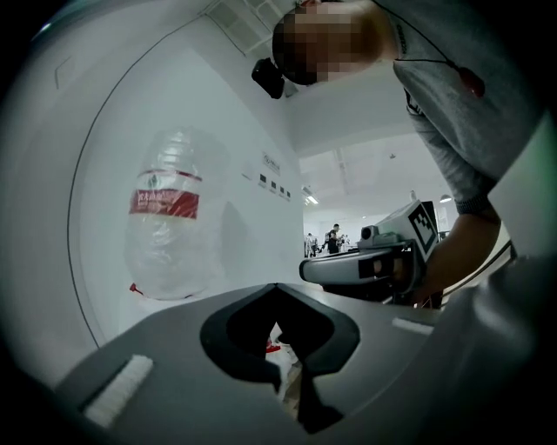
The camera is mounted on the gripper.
Q1. Depth estimate for the bottle at 165,217, please.
A1. 20.7 cm

Q2. Could you figure out which of the point at 248,215 and the point at 350,112 is farther away?
A2. the point at 350,112

Q3. Tell which is farther away: the point at 348,117 or the point at 196,208.
A3. the point at 348,117

Q4. Measure the bottle at 165,217 to the point at 248,215, straight line.
A4. 59.0 cm

Q5. Which one is closer to the lens, the point at 293,254 or the point at 268,206, in this image?
A5. the point at 268,206

Q6. What depth would a depth sensor at the camera report for the point at 234,199?
A6. 70.8 cm

Q7. How far is the point at 234,199 located from the point at 293,254?
A7. 82.4 cm

Q8. Give me the direct distance from the point at 268,206 to the point at 348,117.
A8. 150.8 cm

